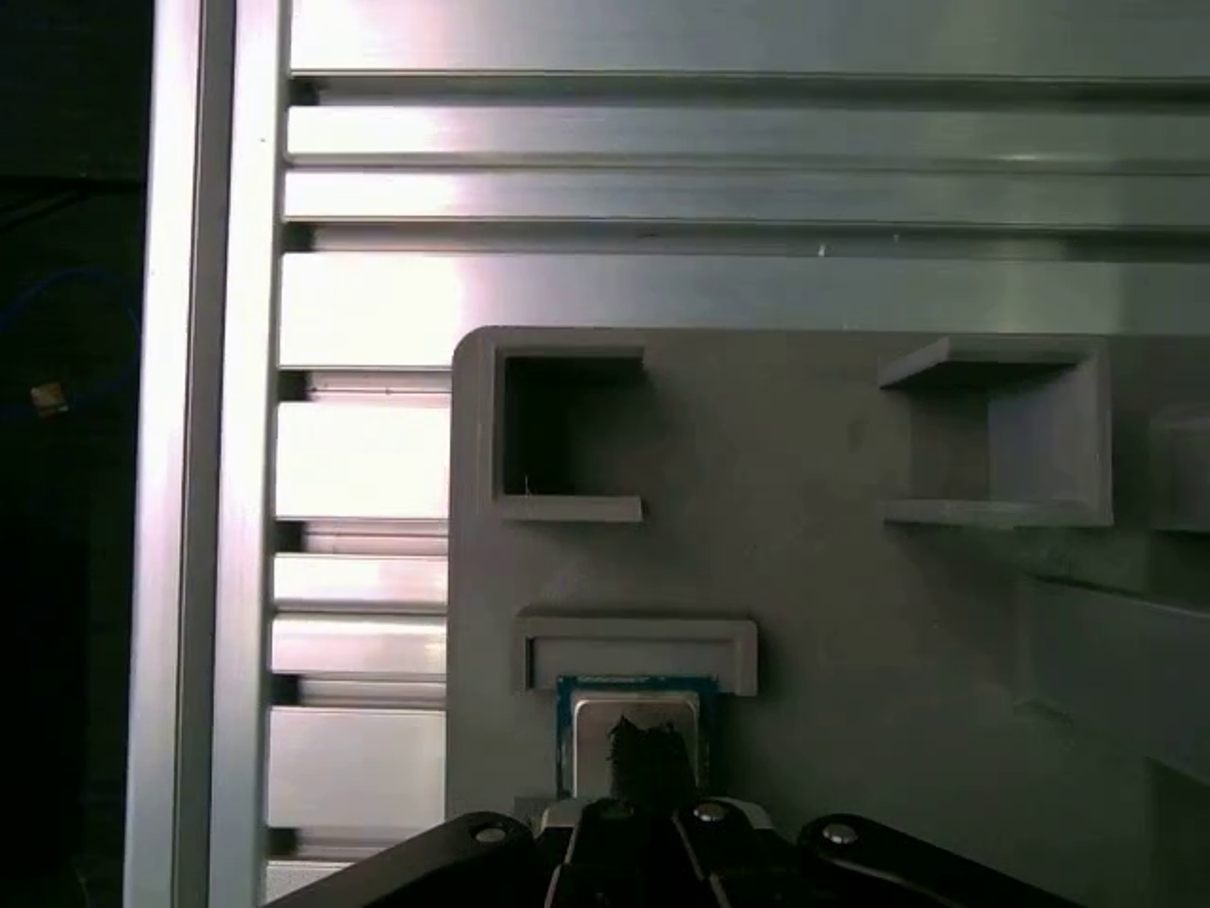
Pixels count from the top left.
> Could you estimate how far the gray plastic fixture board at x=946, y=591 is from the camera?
18.6 cm
